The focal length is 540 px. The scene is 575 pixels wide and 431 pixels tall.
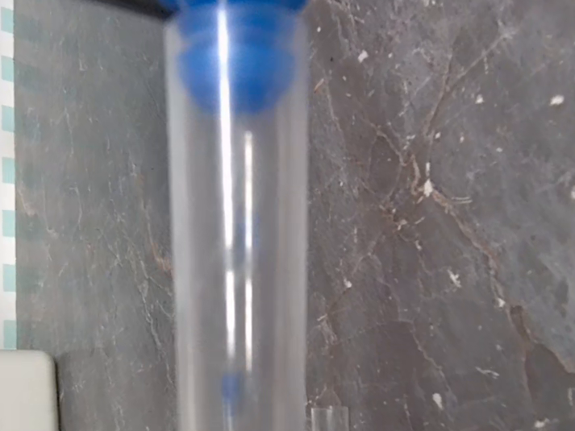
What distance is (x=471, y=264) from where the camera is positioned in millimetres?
186

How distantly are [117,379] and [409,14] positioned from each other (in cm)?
27.5

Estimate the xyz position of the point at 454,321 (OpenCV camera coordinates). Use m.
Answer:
(0.056, 0.035, 0.187)

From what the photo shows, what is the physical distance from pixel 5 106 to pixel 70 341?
13.81 inches

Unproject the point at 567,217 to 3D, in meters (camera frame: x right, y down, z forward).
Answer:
(0.081, 0.002, 0.168)

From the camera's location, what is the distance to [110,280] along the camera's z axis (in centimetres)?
38.0

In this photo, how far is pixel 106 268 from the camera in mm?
388

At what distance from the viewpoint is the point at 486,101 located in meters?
0.193

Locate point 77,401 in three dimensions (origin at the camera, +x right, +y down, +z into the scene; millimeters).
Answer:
(-168, 139, 403)

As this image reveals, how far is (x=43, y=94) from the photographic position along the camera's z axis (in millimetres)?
527

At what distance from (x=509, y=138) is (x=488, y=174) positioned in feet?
0.039

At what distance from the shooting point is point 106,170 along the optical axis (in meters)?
0.405

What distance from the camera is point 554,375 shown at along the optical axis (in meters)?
0.162

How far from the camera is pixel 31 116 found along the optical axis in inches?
21.77

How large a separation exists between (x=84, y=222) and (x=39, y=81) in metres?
0.191

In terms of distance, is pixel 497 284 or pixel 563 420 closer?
pixel 563 420

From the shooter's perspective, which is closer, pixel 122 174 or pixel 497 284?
pixel 497 284

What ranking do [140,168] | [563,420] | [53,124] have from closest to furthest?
[563,420], [140,168], [53,124]

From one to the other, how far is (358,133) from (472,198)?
58 millimetres

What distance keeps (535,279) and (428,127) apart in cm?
6.5

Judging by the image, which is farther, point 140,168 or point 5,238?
point 5,238

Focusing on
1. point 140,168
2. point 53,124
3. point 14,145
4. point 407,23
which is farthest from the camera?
point 14,145

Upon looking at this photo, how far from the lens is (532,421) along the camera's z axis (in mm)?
163
